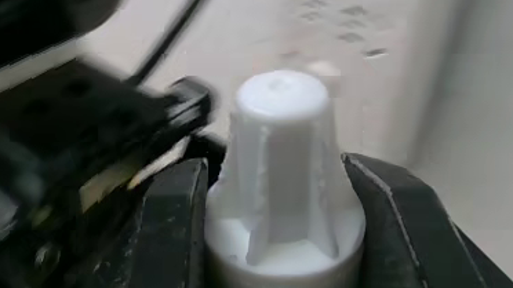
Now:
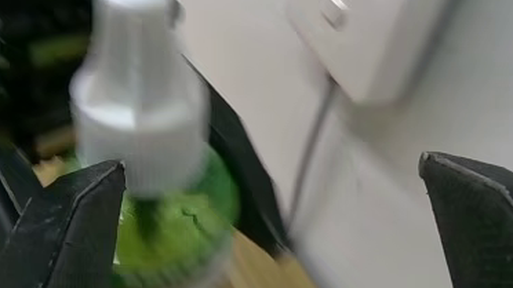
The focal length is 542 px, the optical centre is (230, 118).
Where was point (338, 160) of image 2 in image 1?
hidden
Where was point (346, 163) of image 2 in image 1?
hidden
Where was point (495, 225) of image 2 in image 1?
on the gripper
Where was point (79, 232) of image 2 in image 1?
on the gripper
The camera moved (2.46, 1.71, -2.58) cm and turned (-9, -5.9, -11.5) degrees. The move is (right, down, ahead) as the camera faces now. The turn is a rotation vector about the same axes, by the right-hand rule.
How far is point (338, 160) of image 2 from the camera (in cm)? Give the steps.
Same point in image 1: hidden, so can't triangulate
Estimated depth: about 36.7 cm
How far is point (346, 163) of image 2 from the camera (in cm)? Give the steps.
Same point in image 1: hidden, so can't triangulate
Estimated depth: about 36.1 cm
